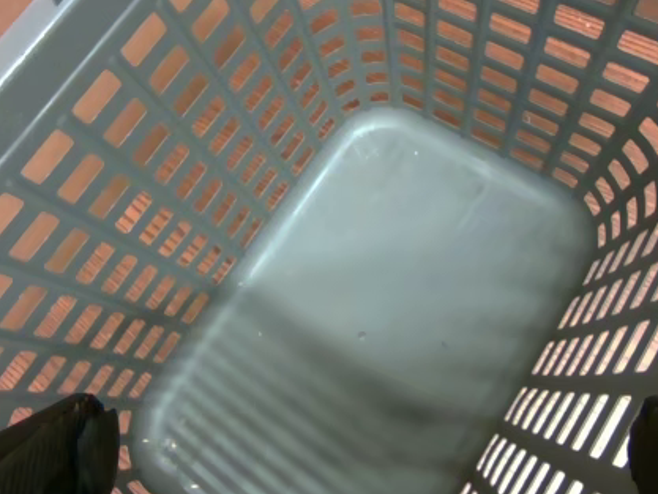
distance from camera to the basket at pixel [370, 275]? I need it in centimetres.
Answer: 35.7 centimetres
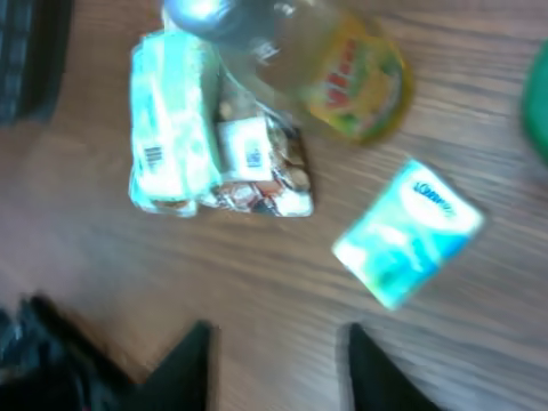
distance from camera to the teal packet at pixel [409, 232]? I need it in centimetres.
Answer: 20.2 centimetres
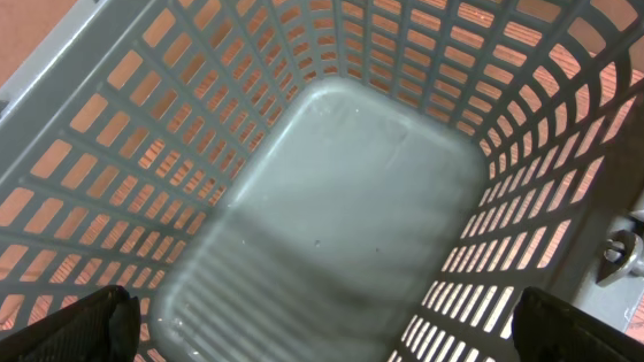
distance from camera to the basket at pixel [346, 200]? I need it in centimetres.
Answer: 40.9 centimetres
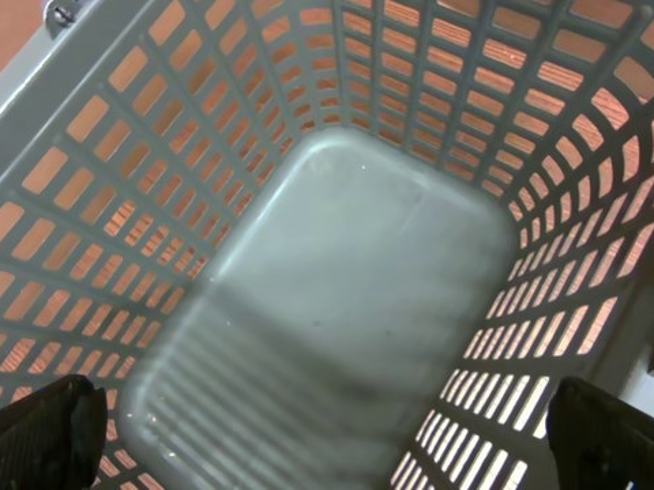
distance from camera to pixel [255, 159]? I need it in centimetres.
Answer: 34.7 centimetres
